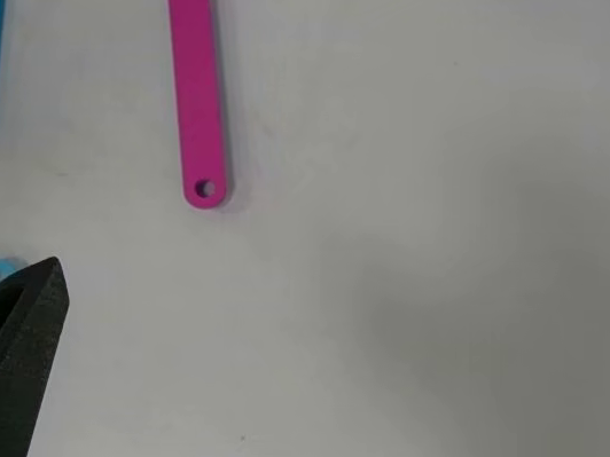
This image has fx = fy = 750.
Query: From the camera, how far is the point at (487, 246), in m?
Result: 0.346 m.
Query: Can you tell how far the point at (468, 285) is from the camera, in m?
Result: 0.341 m.
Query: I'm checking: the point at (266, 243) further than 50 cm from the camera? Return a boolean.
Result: False
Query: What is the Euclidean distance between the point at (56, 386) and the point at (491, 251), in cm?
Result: 21.0 cm.
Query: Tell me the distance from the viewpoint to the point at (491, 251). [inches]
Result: 13.6 in.
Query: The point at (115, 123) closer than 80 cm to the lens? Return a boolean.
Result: True
